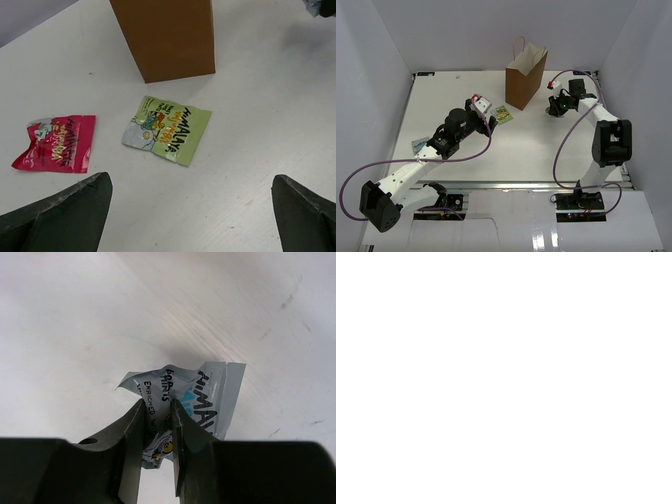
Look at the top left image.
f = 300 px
How far is the green packet at column 167, row 130 displaced sideways from the gripper fingers (cm)? No need to be exact. Reply in plain English.
=> With respect to the gripper tips, the lateral displacement of the green packet at column 167, row 130 is 4 cm to the left.
Guess how far the green packet at column 167, row 130 is from the lens. In cm, please. No need to be exact. Reply in plain English.
=> Measured from the camera, the green packet at column 167, row 130 is 41 cm away.
What is the Euclidean distance from the gripper fingertips to the red packet at column 56, row 143 (cm)? No need to be exact. Reply in plain English.
=> Distance from the fingertips to the red packet at column 56, row 143: 34 cm.
